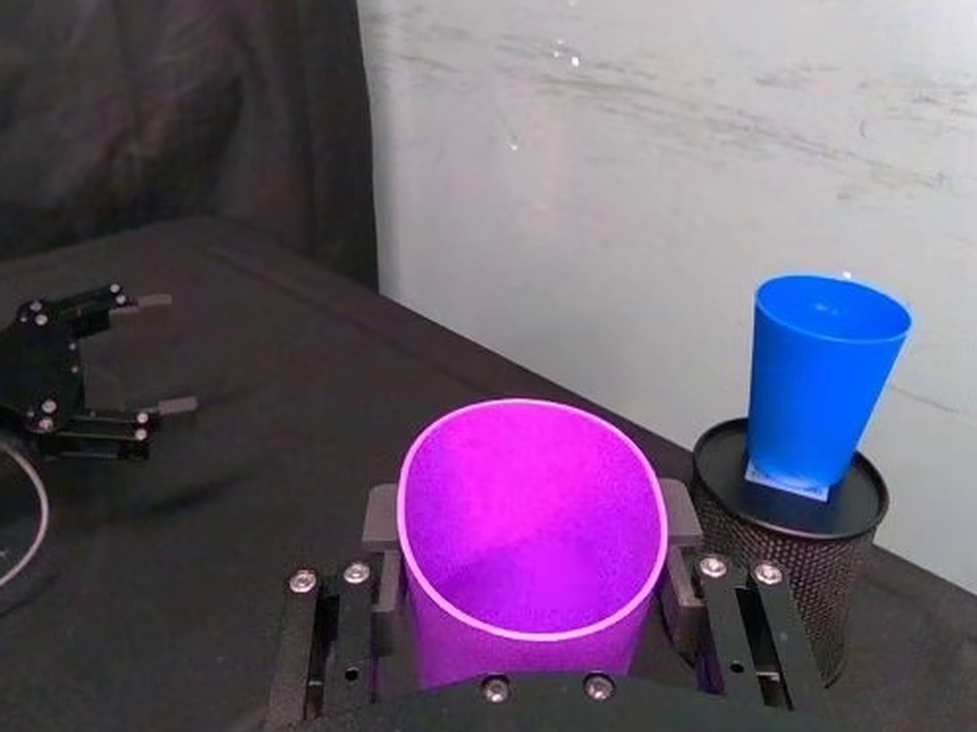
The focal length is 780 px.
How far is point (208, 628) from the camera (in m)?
0.385
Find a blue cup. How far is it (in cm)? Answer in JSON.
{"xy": [808, 356], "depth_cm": 31.5}
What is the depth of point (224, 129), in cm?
88.7
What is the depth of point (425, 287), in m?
1.155
